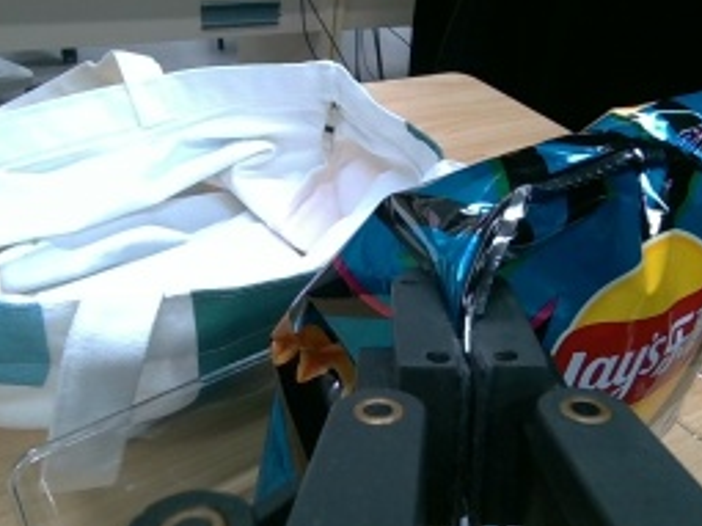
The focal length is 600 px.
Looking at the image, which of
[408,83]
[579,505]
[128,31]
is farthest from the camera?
[128,31]

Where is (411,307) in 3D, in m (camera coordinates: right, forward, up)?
(0.010, 0.096, -0.007)

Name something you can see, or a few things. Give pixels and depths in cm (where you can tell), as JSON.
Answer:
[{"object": "chip bag", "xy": [640, 296], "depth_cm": 13.9}, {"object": "tray", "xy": [75, 494]}]

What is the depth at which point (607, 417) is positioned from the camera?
0.224 feet

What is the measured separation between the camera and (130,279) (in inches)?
14.00

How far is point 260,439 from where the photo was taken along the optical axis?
29.0 cm

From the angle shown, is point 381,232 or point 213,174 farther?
point 213,174

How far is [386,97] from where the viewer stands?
0.640 m

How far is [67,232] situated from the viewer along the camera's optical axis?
0.358 m

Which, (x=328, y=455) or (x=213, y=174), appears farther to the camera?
(x=213, y=174)

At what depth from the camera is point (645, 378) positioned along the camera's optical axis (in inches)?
6.10

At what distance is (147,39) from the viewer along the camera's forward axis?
1.447 m

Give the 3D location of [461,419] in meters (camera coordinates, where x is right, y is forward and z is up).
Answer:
(0.015, 0.082, -0.022)

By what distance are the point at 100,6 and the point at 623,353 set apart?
1.476 metres

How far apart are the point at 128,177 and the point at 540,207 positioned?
32.2 centimetres

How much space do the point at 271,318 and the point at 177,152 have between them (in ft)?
0.649

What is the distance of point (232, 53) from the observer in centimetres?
218.1

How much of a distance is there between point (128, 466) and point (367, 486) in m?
0.245
